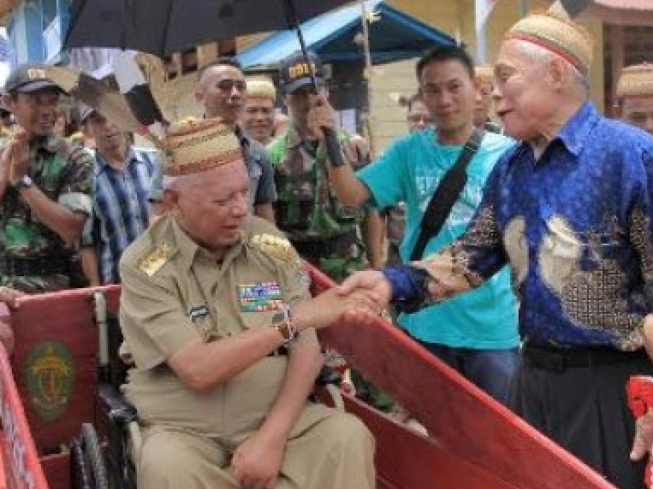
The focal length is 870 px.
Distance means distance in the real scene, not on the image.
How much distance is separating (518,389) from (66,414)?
1936 millimetres

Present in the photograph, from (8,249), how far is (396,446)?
2.14 metres

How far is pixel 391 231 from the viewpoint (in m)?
5.71

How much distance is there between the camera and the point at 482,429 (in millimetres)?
2507

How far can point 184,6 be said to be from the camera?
3.57 m

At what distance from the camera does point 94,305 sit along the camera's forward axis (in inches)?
141

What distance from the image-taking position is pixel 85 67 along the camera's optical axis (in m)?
10.4

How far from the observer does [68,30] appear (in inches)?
135

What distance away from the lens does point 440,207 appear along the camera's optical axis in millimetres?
3574

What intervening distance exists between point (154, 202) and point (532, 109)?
1963 mm

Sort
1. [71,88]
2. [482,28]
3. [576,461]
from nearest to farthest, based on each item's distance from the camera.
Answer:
[576,461] < [71,88] < [482,28]

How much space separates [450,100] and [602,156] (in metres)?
1.24

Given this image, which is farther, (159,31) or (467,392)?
(159,31)

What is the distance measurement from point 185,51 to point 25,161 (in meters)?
0.89

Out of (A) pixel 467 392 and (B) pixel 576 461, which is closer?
(B) pixel 576 461

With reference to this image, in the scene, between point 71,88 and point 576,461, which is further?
point 71,88

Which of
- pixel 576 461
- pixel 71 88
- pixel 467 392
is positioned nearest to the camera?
pixel 576 461

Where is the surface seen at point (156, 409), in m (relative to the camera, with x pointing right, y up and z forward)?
(-0.54, -0.52, 2.78)

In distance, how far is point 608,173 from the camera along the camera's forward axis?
244 cm

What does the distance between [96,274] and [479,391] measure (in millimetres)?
2295

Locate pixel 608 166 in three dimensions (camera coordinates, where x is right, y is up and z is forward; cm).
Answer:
(80, 22, 245)

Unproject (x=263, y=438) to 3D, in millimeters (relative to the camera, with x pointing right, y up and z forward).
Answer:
(-193, -592, 2676)

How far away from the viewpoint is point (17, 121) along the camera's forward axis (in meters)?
4.17
